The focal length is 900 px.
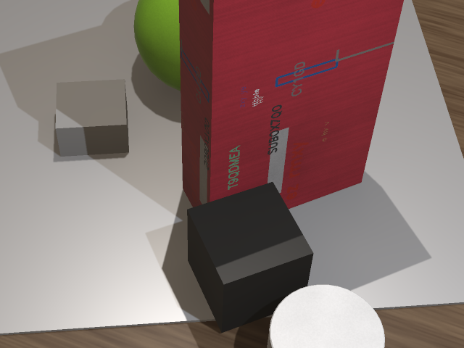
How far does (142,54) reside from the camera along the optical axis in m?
0.483

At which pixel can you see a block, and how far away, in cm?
[92, 117], 46.5 cm

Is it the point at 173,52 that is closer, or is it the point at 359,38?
the point at 359,38

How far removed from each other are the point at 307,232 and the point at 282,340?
84 millimetres

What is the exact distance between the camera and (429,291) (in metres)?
0.432

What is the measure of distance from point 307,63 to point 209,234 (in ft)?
0.283

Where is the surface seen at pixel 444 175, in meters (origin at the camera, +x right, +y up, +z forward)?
(0.113, -0.001, 0.477)

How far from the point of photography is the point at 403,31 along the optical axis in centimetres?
54.6

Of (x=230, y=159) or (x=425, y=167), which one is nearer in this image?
(x=230, y=159)

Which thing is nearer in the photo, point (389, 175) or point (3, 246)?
point (3, 246)

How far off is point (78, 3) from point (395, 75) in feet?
0.648

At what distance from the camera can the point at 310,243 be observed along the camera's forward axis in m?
0.447

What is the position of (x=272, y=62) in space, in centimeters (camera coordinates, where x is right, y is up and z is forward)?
(1.7, 4.6, 36.7)

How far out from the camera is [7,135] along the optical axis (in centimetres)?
48.5

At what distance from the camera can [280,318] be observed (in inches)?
15.19

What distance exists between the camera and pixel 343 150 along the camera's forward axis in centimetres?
44.0

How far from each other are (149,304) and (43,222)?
72 mm

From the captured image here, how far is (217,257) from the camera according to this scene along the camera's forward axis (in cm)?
39.0
